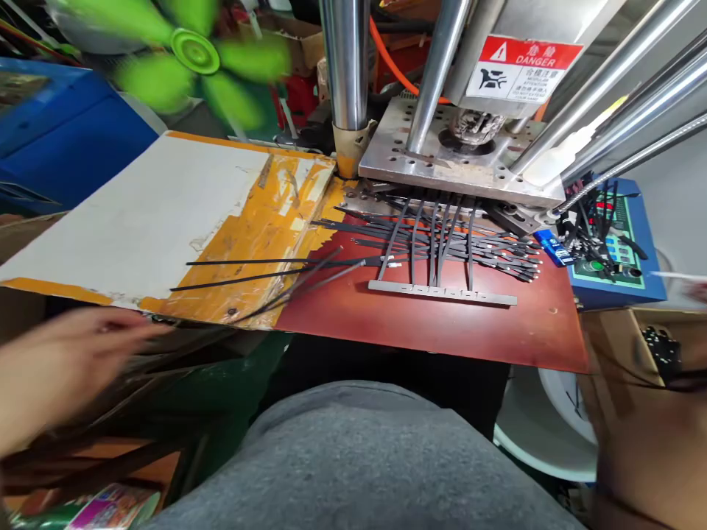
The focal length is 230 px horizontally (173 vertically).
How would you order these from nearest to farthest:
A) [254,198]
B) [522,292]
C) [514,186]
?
[514,186], [522,292], [254,198]

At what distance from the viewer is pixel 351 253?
354 millimetres

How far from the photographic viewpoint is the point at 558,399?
551 millimetres

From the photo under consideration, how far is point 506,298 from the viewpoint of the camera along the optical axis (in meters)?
0.296

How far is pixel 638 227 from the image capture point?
438 mm

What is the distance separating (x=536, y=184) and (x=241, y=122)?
2.958 ft

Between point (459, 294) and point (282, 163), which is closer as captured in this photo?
point (459, 294)

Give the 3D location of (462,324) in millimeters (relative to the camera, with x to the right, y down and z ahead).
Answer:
(150, 108, 298)

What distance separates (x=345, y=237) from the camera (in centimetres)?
37.3

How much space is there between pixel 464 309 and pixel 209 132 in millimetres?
1756

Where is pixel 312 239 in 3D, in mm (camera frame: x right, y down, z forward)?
(-63, -53, 371)

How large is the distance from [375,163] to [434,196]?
0.128 m

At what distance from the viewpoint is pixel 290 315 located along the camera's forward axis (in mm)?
318

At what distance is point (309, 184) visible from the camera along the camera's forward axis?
410 millimetres

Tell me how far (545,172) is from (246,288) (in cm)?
44.0

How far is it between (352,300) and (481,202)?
1.046 feet

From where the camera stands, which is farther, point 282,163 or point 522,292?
point 282,163

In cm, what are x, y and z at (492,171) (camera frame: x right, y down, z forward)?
(19.0, -17.0, 28.9)

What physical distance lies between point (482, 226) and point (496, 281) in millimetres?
137

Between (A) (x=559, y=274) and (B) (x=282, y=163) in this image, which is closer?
(A) (x=559, y=274)

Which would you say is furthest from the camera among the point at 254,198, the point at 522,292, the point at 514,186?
the point at 254,198

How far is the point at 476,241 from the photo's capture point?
357 mm

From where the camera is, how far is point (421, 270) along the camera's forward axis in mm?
338
